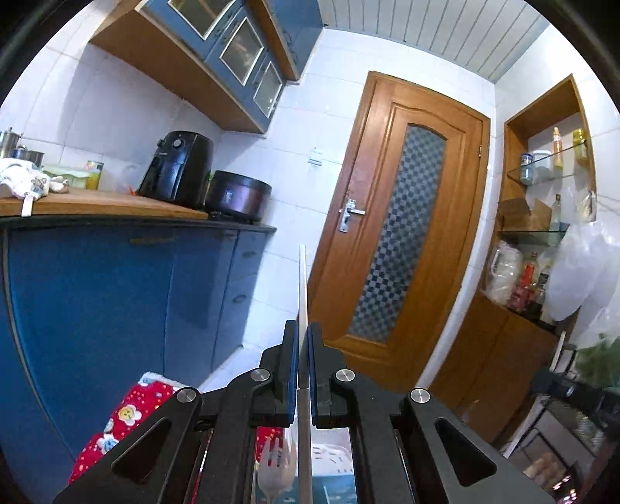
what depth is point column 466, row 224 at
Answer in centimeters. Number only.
113.8
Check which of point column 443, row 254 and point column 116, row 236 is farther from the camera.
point column 443, row 254
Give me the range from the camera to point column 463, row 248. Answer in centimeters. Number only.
115.7
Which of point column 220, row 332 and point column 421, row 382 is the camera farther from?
point column 421, row 382
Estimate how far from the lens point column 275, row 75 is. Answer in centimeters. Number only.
102.7
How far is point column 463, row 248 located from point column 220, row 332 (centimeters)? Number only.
138.0
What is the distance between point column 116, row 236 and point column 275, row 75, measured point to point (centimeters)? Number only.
122.9
